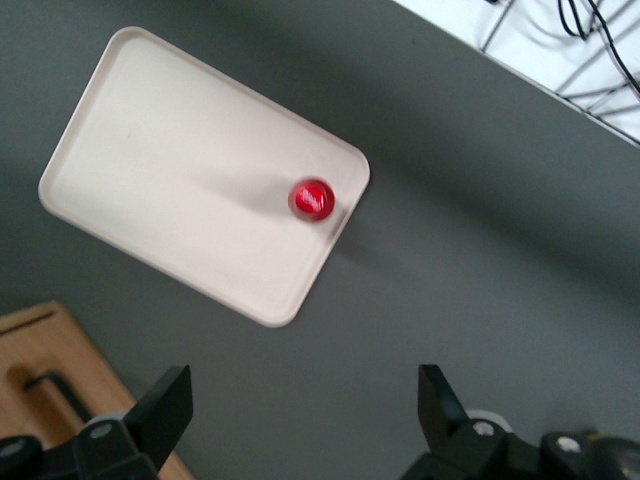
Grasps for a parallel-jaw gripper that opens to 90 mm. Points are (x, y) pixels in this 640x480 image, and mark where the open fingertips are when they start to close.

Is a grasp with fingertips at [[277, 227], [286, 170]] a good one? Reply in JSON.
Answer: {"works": false, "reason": "slips"}

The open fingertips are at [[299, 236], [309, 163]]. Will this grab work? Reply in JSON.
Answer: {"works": true}

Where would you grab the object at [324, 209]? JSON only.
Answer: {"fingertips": [[285, 183], [336, 219]]}

